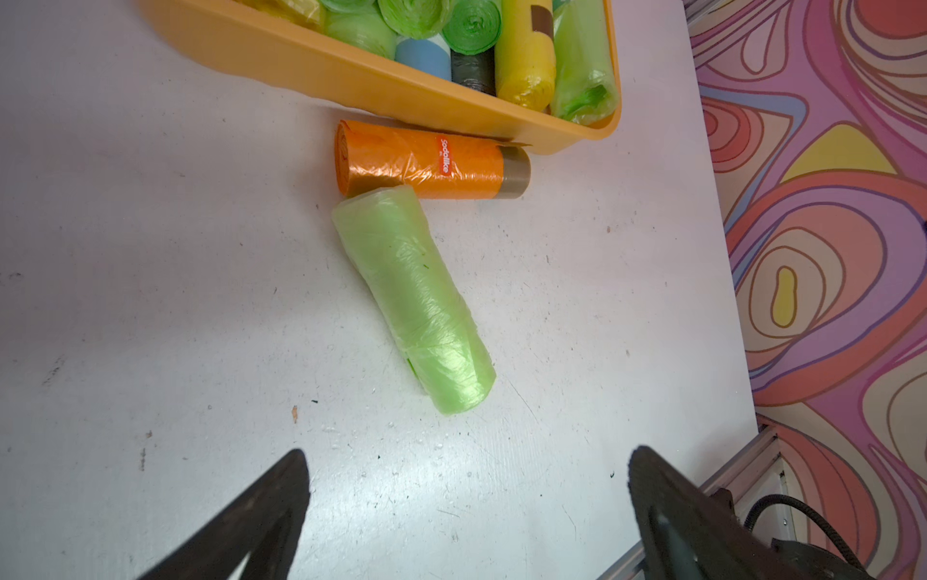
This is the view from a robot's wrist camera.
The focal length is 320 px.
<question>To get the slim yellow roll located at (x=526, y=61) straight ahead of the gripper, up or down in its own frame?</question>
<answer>up</answer>
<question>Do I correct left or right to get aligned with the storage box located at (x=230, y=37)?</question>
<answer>left</answer>
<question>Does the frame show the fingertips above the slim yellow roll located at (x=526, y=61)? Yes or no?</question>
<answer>no</answer>
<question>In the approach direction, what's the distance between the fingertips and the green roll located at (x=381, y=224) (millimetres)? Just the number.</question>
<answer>120</answer>
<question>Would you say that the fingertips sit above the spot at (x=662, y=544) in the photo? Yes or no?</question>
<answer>yes</answer>
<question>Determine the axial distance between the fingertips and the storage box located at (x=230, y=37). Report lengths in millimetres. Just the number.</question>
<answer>128</answer>
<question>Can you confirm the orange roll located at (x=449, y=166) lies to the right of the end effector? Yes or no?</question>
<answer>no</answer>
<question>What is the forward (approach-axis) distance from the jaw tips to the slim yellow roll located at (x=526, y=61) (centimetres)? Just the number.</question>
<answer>20.1</answer>
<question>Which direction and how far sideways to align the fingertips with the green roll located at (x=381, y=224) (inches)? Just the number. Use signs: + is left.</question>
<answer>+1.9</answer>
